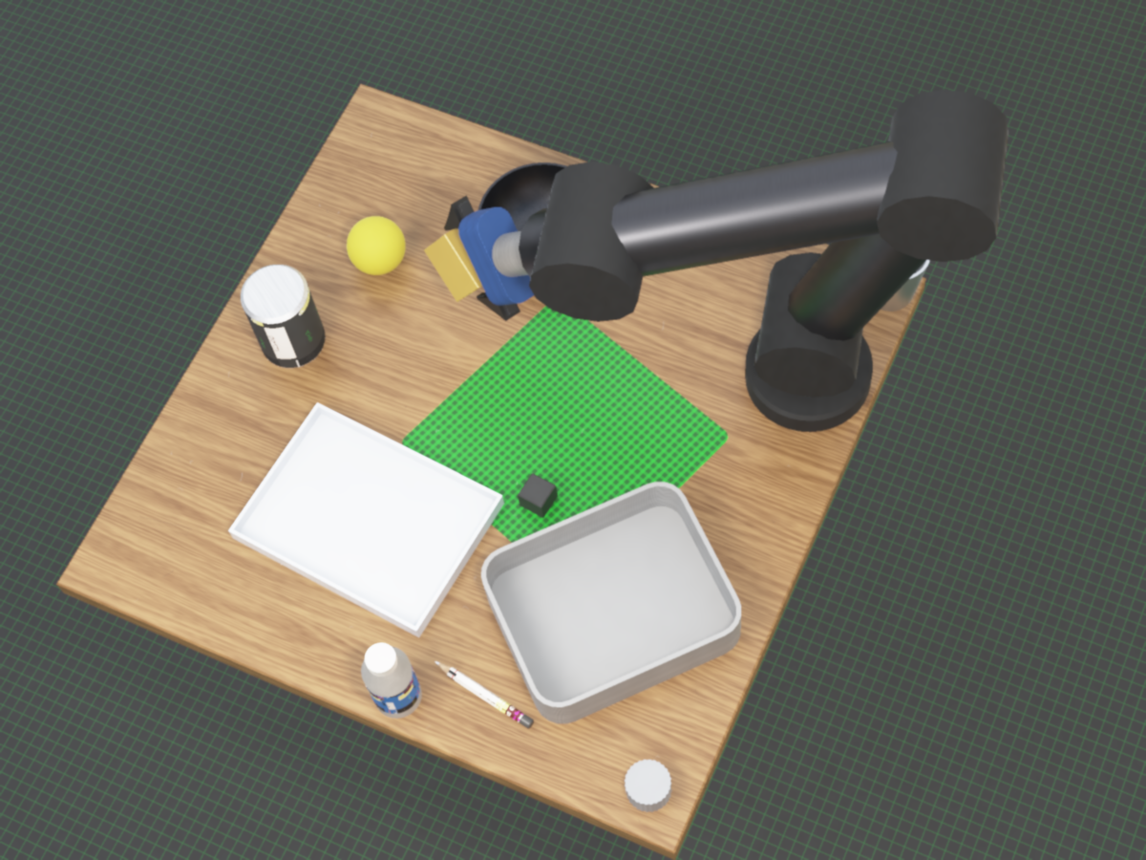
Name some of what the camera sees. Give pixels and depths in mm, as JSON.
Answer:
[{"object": "bin", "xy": [611, 602], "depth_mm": 1990}, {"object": "ball", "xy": [375, 246], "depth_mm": 2139}]

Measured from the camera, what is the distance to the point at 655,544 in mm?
2016

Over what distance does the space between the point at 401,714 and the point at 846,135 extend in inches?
68.44

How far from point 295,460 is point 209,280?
128.3 cm

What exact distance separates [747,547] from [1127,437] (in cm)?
125.3

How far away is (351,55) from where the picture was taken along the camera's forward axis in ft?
11.461

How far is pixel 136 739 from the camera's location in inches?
115.55

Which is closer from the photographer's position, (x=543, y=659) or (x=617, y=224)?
(x=617, y=224)

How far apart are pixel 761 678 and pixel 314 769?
0.693m

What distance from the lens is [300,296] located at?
205.9 cm

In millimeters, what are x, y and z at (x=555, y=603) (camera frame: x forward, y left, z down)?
(1994, 18, 181)

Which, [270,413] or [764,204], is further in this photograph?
[270,413]

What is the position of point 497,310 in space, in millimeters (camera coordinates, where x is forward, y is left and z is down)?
(1995, 79, -125)

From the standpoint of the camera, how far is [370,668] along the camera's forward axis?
1859 mm

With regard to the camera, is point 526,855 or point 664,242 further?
point 526,855

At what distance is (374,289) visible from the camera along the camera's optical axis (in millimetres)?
2186

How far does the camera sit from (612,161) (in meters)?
3.349

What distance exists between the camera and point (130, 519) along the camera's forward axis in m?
2.077
